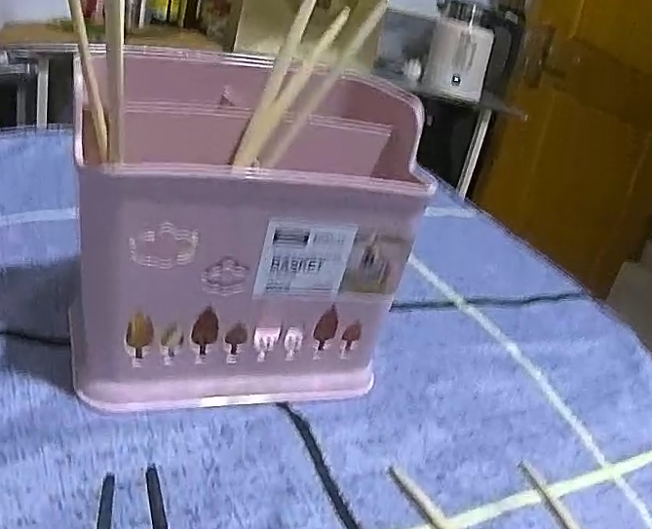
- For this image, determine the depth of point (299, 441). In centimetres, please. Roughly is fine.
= 25
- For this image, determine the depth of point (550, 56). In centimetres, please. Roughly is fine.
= 149
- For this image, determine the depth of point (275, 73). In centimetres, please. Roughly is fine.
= 25
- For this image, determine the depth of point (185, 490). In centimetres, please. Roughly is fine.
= 21
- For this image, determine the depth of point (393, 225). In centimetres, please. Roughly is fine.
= 25
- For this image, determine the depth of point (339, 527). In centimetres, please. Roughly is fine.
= 21
